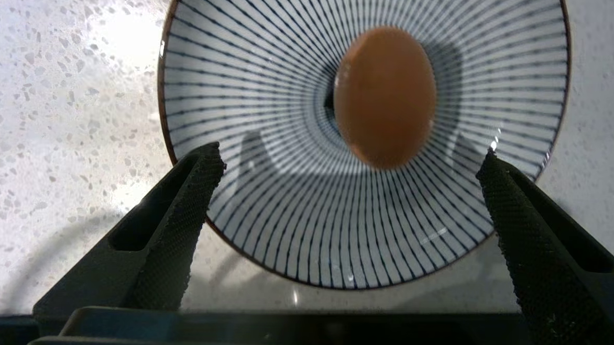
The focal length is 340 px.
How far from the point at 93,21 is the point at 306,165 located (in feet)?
0.355

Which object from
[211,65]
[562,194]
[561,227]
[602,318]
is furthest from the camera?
[562,194]

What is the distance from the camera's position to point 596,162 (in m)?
0.197

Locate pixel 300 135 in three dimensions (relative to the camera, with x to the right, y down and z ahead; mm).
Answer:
(-3, -18, 166)

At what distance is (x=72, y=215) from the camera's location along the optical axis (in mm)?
156

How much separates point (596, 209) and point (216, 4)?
0.811 ft

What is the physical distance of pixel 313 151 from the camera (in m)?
0.169

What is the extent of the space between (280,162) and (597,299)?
127 mm

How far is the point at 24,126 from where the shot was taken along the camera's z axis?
144mm

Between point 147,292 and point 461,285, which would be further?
point 461,285

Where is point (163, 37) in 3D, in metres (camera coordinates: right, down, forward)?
(-0.054, -0.050, 0.128)

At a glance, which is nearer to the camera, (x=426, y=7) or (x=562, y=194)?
(x=426, y=7)

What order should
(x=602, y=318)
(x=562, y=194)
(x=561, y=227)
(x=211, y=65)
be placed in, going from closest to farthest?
1. (x=602, y=318)
2. (x=561, y=227)
3. (x=211, y=65)
4. (x=562, y=194)

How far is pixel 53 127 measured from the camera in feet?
0.477

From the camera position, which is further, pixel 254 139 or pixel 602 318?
pixel 254 139

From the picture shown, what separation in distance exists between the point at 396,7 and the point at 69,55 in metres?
0.142

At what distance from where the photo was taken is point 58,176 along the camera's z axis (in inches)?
5.94

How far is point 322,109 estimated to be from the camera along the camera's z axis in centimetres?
16.5

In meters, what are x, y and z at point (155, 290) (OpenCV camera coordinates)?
(-0.035, 0.027, 0.079)

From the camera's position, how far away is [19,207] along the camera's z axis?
0.501 feet

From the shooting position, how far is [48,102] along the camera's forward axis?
0.143 metres

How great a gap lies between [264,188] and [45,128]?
0.095 meters

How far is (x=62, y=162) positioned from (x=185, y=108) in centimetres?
6.1
